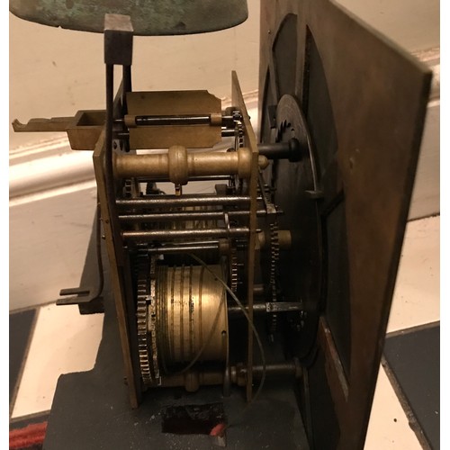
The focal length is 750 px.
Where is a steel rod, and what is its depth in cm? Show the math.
Pixel: (185, 217)
Edge pixels: (119, 219), (265, 213)
Apparent span = sqrt((265 - 119)^2 + (219 - 213)^2) = 146 px
Real span ≈ 7.4 cm
Depth = focal length * real span / apparent span = 750 * 7.4 / 146 = 38.0 cm
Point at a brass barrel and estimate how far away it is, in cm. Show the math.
Pixel: (191, 314)
Edge pixels: (187, 265), (193, 358)
Apparent span = sqrt((193 - 187)^2 + (358 - 265)^2) = 93 px
Real span ≈ 5.2 cm
Depth = focal length * real span / apparent span = 750 * 5.2 / 93 = 41.9 cm
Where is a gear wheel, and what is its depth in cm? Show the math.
Pixel: (147, 319)
Edge pixels: (143, 250), (148, 383)
Apparent span = sqrt((148 - 143)^2 + (383 - 250)^2) = 133 px
Real span ≈ 7.3 cm
Depth = focal length * real span / apparent span = 750 * 7.3 / 133 = 41.2 cm
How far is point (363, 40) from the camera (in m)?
0.32
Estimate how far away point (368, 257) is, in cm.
32.6
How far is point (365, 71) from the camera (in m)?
0.32
